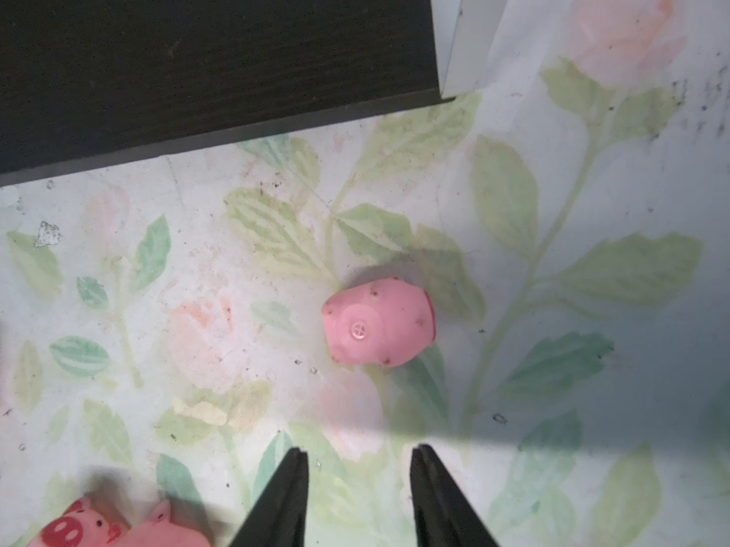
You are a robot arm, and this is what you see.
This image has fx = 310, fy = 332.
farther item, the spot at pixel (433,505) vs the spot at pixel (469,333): the spot at pixel (469,333)
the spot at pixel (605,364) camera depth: 5.1 inches
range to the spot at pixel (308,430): 5.6 inches
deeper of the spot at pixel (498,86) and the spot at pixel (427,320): the spot at pixel (498,86)
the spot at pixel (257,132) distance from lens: 5.6 inches
